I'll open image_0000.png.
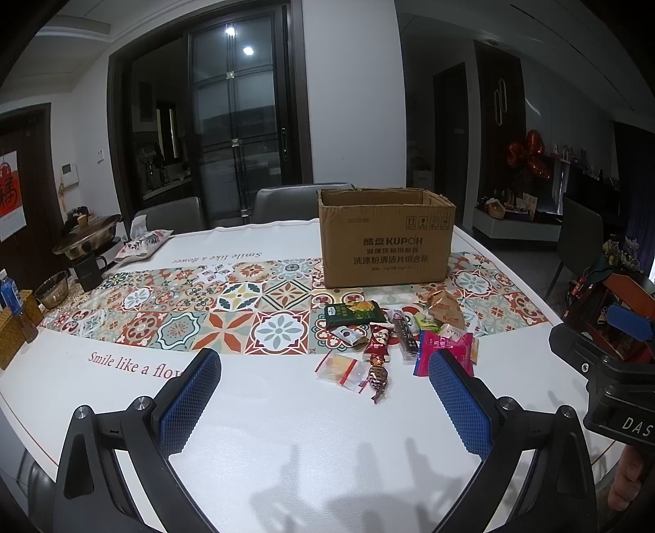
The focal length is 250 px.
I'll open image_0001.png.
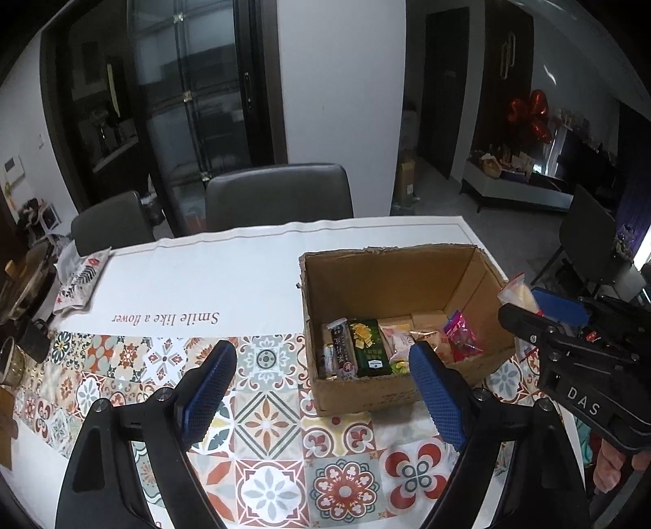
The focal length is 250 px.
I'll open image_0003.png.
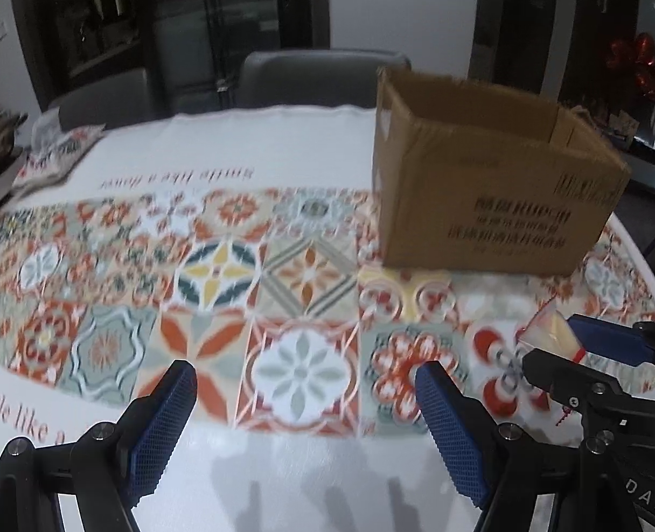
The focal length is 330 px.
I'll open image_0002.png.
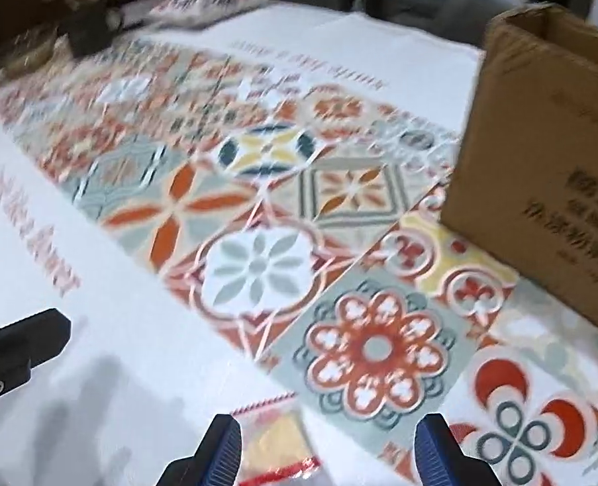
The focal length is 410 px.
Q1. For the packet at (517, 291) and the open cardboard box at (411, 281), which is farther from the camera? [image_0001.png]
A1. Between the open cardboard box at (411, 281) and the packet at (517, 291), the one that lies farther from the camera is the open cardboard box.

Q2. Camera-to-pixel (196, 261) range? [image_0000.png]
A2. The photo places pixel (196, 261) at a depth of 23.8in.

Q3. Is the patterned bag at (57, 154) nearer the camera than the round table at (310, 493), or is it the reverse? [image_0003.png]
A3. Measured from the camera, the closer of the patterned bag at (57, 154) and the round table at (310, 493) is the round table.

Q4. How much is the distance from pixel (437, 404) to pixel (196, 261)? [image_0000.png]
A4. The segment joining pixel (437, 404) and pixel (196, 261) has a length of 24.5in.

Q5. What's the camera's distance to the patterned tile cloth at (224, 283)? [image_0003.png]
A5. The camera is separated from the patterned tile cloth at (224, 283) by 11.9in.

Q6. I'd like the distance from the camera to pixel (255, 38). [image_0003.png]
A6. Looking through the camera, pixel (255, 38) is about 46.1in away.

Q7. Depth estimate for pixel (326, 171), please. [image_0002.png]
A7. Pixel (326, 171) has a depth from the camera of 12.7in.

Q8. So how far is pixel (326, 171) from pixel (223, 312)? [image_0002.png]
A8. The distance from pixel (326, 171) to pixel (223, 312) is 5.8in.

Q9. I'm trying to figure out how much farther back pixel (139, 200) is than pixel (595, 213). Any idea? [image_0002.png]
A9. Depth-wise, pixel (139, 200) exceeds pixel (595, 213) by 5.3in.

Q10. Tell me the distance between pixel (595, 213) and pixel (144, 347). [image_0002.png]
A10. distance from pixel (595, 213) to pixel (144, 347) is roughly 10.3in

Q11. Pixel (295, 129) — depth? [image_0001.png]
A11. From where the picture was taken, pixel (295, 129) is about 42.0in away.

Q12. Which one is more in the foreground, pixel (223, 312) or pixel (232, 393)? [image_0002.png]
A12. In the depth comparison of pixel (223, 312) and pixel (232, 393), the closer one is pixel (232, 393).

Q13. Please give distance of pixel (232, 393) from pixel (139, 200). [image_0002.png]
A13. The distance of pixel (232, 393) from pixel (139, 200) is about 7.3in.

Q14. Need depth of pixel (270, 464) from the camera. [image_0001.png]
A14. The distance between the camera and pixel (270, 464) comes out to 9.6in.

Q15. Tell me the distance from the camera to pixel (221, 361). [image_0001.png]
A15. The distance between the lens and pixel (221, 361) is 3.8in.

